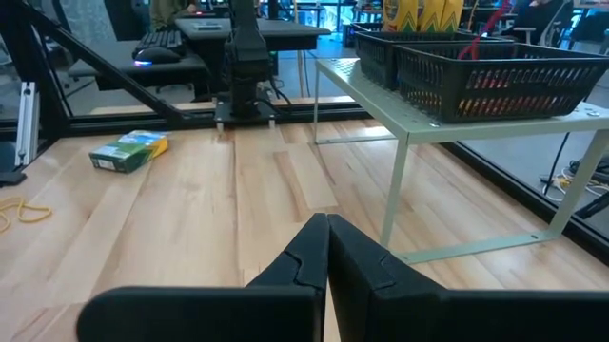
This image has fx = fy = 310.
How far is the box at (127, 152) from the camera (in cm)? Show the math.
Real size ≈ 11.7 cm
Edges: (98, 167), (165, 135)
Apparent size = sqrt((165 - 98)^2 + (167 - 135)^2) = 74 px
Distance from the camera = focal length * real size / apparent size = 310 * 11.7 / 74 = 49.0 cm
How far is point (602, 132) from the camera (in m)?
0.306
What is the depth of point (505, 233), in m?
0.374
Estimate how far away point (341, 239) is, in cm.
8.3
